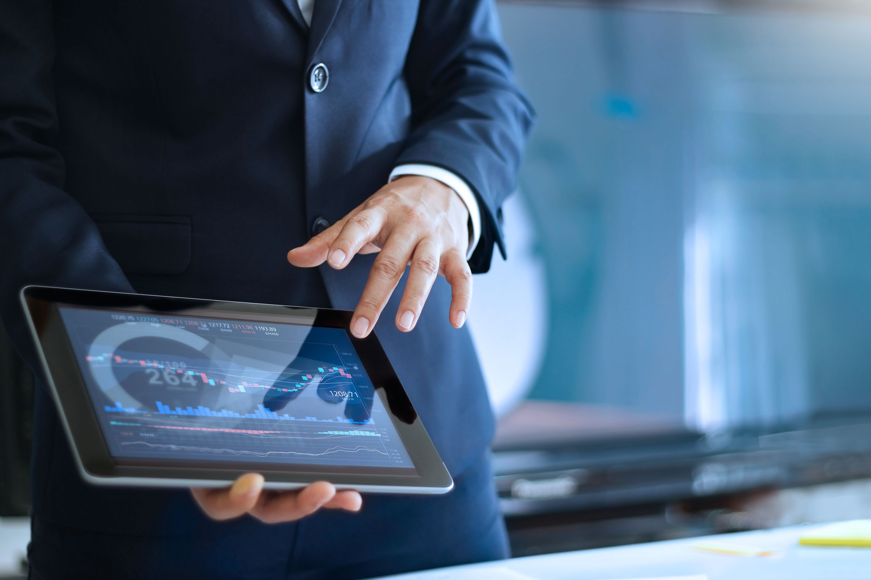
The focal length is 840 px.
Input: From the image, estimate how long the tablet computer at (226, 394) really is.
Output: approximately 26.0 cm
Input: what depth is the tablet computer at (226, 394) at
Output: approximately 54.9 cm
